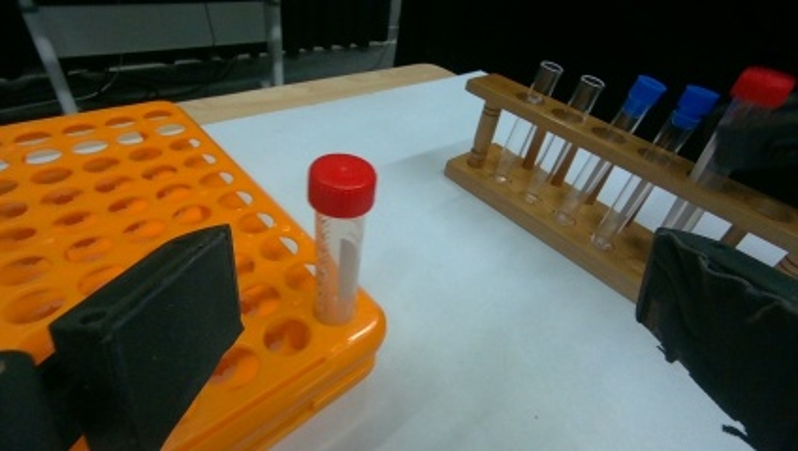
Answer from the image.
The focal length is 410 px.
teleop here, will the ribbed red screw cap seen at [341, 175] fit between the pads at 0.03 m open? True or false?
True
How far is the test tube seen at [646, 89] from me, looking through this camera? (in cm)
23.1 cm
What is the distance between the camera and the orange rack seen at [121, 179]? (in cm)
22.0 cm
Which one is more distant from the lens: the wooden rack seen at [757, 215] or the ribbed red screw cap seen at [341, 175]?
The wooden rack
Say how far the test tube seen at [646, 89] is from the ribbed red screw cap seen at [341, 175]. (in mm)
202 mm
